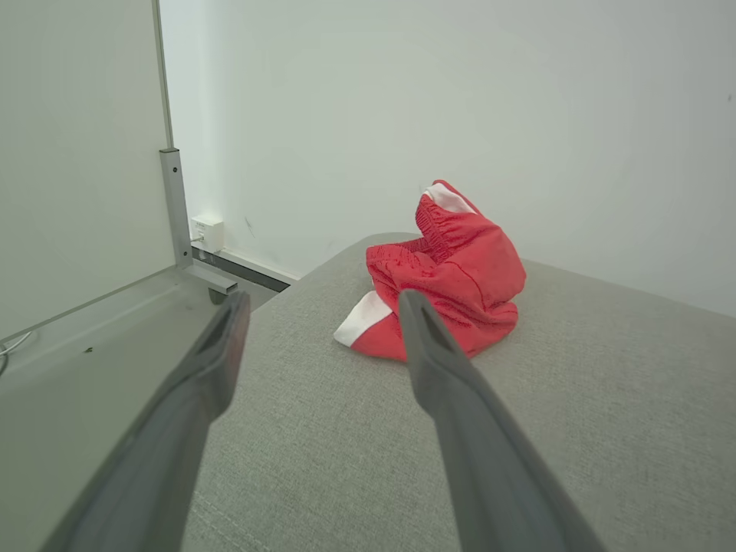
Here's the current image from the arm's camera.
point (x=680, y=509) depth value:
221 millimeters
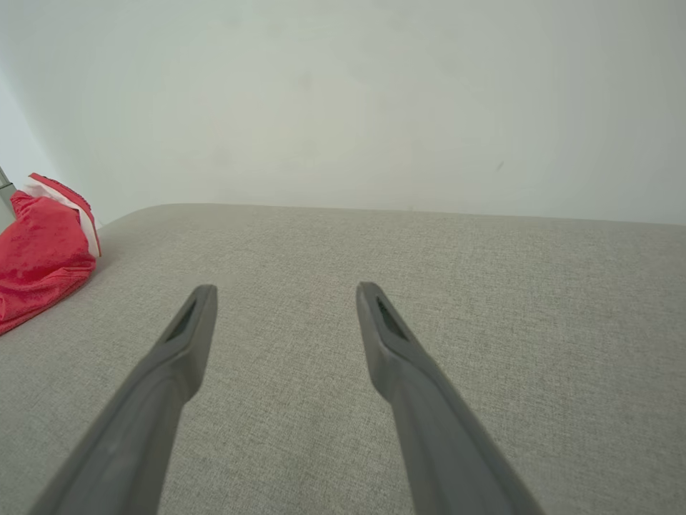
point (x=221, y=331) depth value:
249 millimeters
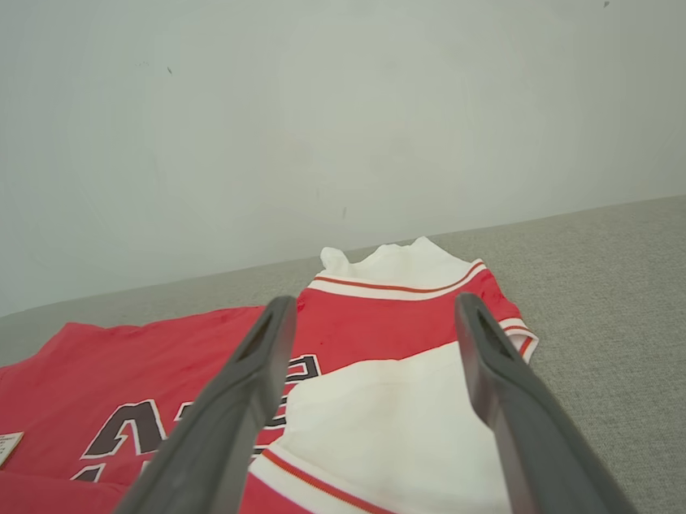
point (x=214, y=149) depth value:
622 millimeters
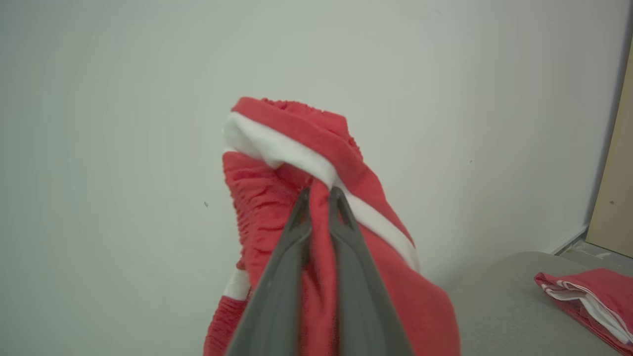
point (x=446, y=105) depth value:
488 millimeters
